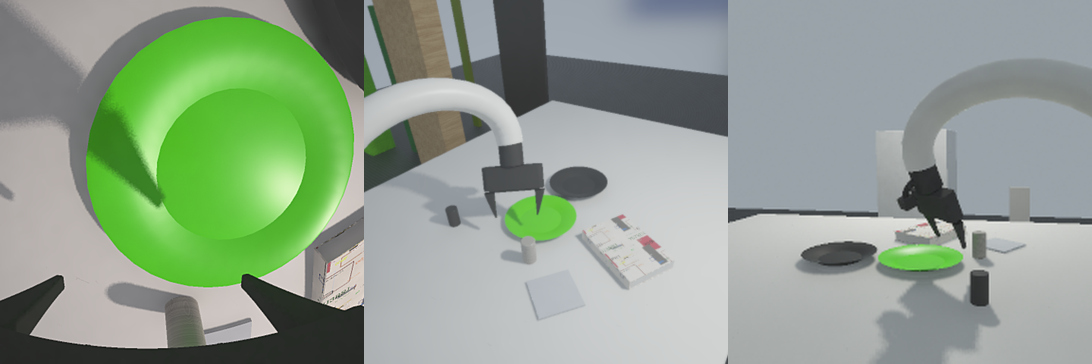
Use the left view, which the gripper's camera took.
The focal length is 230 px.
the spot at (152, 108) depth (from camera):
12.6 centimeters
the book near (356, 258) distance to camera:
19.2 centimeters
the spot at (358, 201) range from camera:
19.3 centimeters
